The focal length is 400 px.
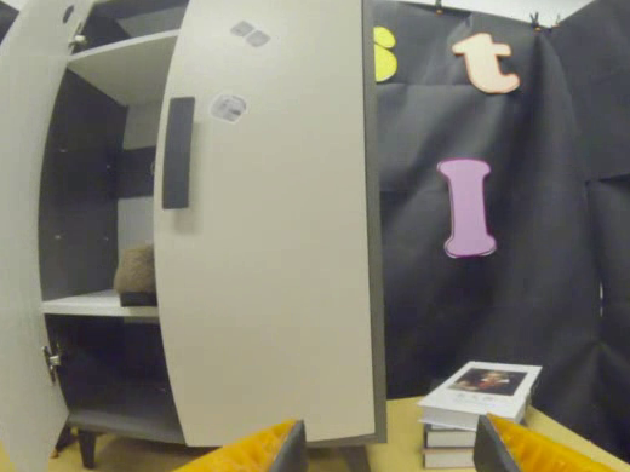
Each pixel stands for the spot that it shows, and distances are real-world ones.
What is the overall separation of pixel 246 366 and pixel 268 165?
266mm

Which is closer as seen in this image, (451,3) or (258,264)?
(258,264)

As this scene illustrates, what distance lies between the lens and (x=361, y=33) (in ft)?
1.534

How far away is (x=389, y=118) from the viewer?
3.362 feet

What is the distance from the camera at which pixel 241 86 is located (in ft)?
1.456

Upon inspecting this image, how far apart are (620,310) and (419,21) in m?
1.221

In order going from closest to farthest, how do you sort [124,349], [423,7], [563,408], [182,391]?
[182,391]
[124,349]
[563,408]
[423,7]

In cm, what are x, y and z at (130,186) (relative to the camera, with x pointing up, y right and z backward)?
(12.5, -40.1, -76.8)

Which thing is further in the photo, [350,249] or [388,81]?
[388,81]

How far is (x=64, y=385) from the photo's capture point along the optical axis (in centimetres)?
46.6

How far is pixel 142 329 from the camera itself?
0.698 metres

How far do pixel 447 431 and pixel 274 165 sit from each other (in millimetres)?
517

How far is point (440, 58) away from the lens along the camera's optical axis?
1.062 meters

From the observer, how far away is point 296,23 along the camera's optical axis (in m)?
0.456

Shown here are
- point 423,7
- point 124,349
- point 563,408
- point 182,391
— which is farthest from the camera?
point 423,7

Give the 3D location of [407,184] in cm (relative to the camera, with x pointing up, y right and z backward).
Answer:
(15.5, 23.8, -98.9)

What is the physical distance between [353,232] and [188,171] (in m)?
0.207

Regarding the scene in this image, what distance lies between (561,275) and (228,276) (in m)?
0.961

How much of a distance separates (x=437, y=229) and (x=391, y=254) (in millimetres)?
147

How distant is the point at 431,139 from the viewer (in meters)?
1.001

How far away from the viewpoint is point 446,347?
3.174 feet

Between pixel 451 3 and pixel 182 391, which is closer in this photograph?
pixel 182 391

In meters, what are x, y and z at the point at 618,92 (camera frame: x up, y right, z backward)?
(0.508, 0.842, -0.798)
